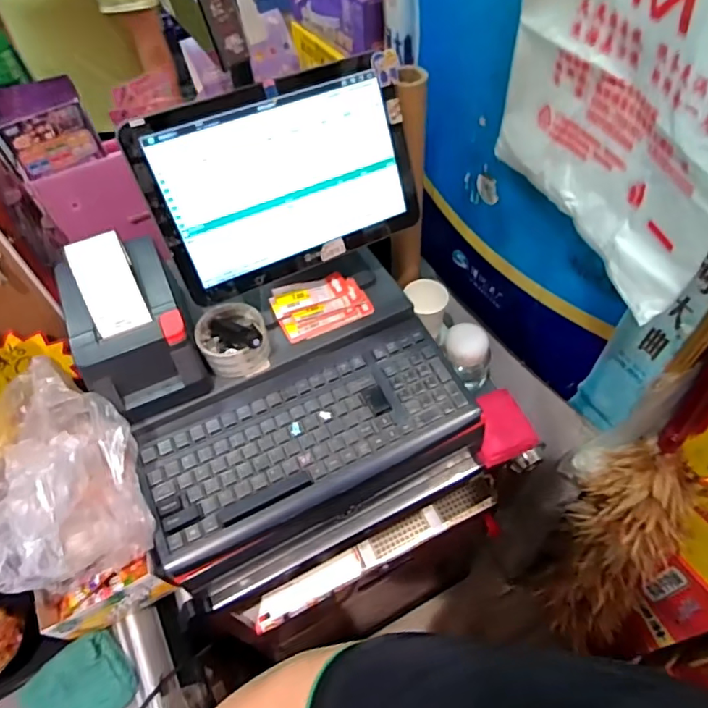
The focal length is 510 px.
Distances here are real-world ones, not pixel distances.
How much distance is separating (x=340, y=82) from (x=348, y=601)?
1.196 m

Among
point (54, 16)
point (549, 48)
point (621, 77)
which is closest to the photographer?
point (621, 77)

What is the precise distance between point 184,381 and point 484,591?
1122 mm

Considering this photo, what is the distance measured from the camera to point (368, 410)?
2.037 feet

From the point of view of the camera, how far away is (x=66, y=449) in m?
0.545

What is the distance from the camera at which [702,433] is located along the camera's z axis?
2.011ft

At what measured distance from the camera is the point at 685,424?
23.70 inches

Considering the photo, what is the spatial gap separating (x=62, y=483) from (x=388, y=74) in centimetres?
54.6

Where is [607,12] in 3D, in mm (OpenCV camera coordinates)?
(220, -296, 428)

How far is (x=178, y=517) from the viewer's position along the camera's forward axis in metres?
0.557

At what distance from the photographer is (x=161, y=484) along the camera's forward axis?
22.76 inches

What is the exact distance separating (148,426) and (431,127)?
22.07 inches

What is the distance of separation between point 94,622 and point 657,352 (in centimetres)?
70.3

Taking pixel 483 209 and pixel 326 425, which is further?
pixel 483 209

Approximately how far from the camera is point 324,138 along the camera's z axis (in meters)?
0.561

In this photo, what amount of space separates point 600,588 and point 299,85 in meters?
0.802

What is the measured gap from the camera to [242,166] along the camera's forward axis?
1.804ft

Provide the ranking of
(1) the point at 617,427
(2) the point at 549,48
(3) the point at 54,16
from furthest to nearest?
(3) the point at 54,16
(1) the point at 617,427
(2) the point at 549,48

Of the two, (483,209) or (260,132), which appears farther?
(483,209)

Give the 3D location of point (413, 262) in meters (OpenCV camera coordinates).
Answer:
(0.094, -0.144, 0.799)

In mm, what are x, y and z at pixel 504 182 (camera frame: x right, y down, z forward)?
(197, -224, 657)

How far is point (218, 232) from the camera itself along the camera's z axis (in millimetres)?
562

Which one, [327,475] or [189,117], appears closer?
[189,117]
